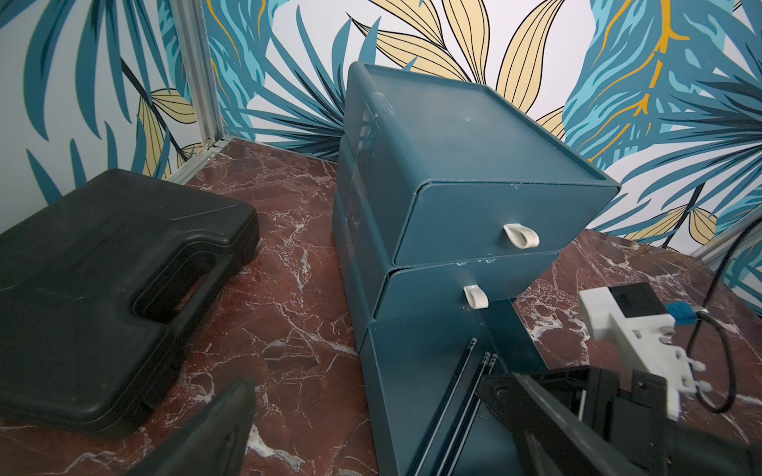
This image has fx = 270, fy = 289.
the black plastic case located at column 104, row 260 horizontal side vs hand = left
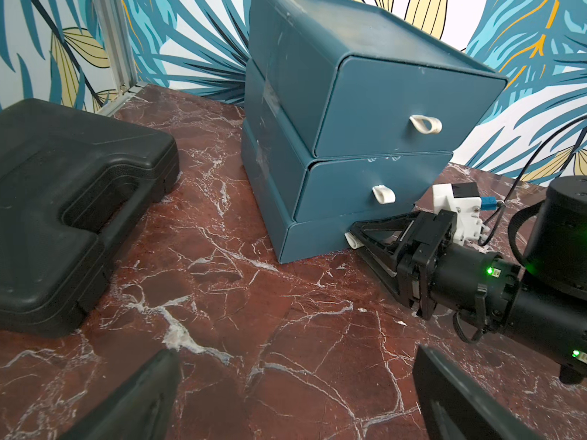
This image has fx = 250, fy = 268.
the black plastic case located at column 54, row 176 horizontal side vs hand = left
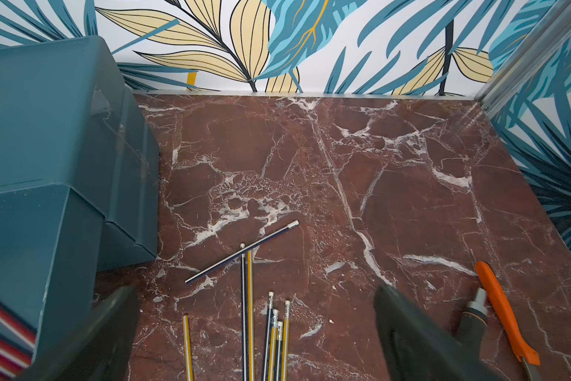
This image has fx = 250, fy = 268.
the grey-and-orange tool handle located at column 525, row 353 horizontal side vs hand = right
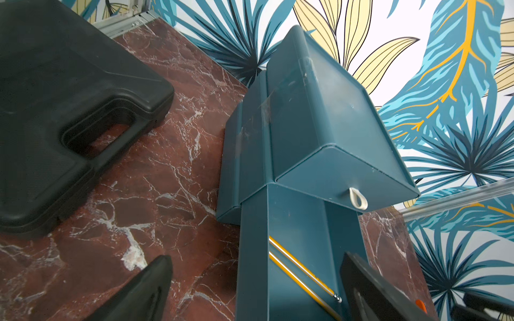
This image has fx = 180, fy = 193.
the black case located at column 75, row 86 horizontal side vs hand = left
